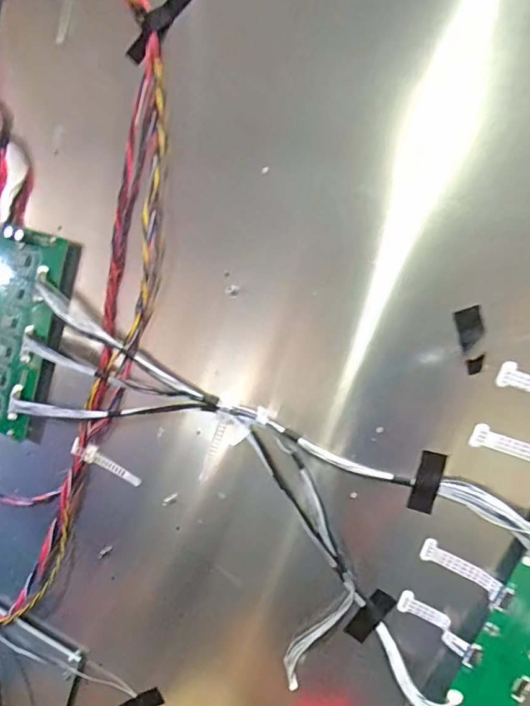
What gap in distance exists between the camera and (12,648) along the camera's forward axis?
48.4cm

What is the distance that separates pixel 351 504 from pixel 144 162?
25.15 inches

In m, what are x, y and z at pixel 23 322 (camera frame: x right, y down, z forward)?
(-0.259, -0.028, 0.497)

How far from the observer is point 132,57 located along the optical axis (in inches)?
19.65

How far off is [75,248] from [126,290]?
0.068 m

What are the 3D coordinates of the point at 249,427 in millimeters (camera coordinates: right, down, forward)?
(-18, 72, 446)

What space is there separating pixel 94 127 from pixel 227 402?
1.014 ft

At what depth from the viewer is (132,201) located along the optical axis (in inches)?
19.56

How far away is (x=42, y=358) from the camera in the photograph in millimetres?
493

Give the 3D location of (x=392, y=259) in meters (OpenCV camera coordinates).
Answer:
(0.417, -0.299, 1.893)

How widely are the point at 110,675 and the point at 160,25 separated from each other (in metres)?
0.653

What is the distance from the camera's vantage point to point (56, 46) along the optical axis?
20.11 inches

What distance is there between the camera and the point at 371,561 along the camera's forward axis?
33.06 inches

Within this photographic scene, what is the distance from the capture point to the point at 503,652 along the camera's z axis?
371mm

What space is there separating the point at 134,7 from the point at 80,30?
0.205 ft

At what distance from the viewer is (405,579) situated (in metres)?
0.826

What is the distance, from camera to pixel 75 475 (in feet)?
1.582
